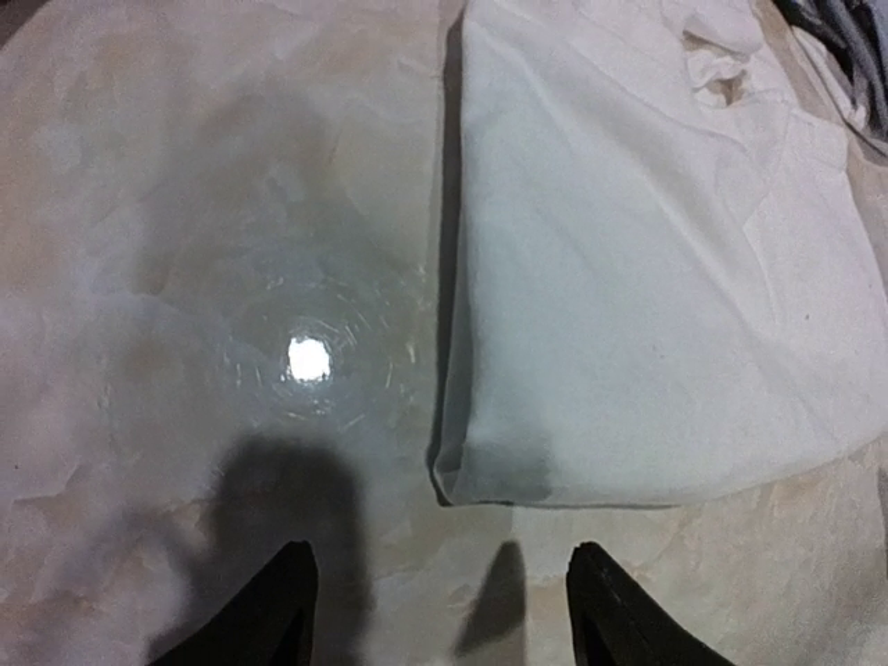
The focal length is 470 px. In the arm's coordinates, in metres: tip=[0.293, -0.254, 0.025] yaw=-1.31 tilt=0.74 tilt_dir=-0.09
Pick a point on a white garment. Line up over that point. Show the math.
White garment: pixel (670, 319)
Spot straight below the gripper: (414, 548)
Error right in the picture ≈ 0.068 m
Error up in the picture ≈ 0.061 m
Picture right, in the arm's axes = (cos(yaw), sin(yaw)) = (cos(-1.31), sin(-1.31)) = (0.258, -0.966)
Picture up, in the arm's axes = (-sin(yaw), cos(yaw)) = (0.966, 0.258)
Move = error right × picture right + error up × picture up = 0.068 × (0.258, -0.966) + 0.061 × (0.966, 0.258) = (0.076, -0.050) m
New position = tip + move = (0.293, -0.254) + (0.076, -0.050) = (0.369, -0.304) m
Distance to move = √(0.076² + (-0.050)²) = 0.091 m
Lined up to begin with (within 0.02 m)? 0.091 ≥ 0.02, so no
